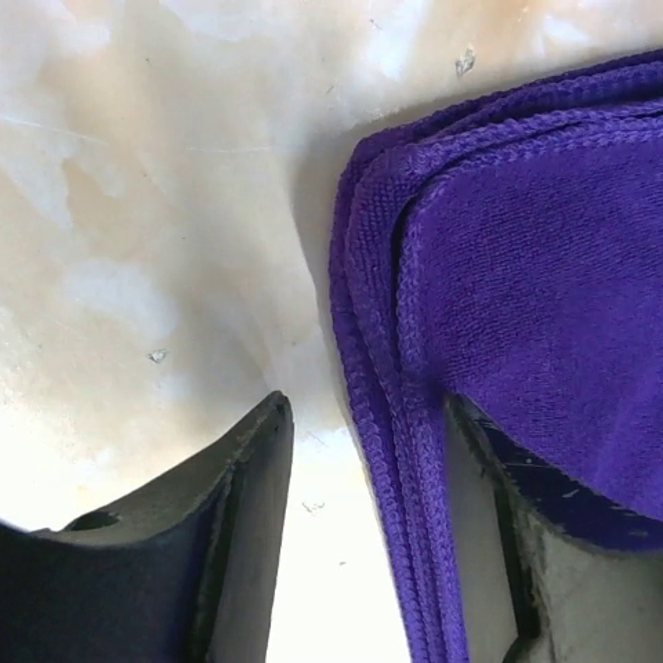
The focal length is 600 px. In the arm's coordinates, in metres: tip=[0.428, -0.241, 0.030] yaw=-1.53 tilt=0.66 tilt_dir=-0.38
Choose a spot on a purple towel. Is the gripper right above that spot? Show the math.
Purple towel: pixel (579, 221)
Going straight down, the gripper lands at: (360, 399)
Offset right in the image ≈ 0.059 m
Offset up in the image ≈ 0.044 m
Image right, in the arm's axes = (cos(yaw), sin(yaw)) = (cos(-1.53), sin(-1.53)) = (0.041, -0.999)
Image up, in the arm's axes = (-sin(yaw), cos(yaw)) = (0.999, 0.041)
Move = offset right × image right + offset up × image up = 0.059 × (0.041, -0.999) + 0.044 × (0.999, 0.041) = (0.046, -0.057) m
New position = tip + move = (0.428, -0.241) + (0.046, -0.057) = (0.474, -0.298) m
Length of the move = √(0.046² + (-0.057)²) = 0.073 m
Lined up (within 0.02 m)? 0.073 ≥ 0.02, so no
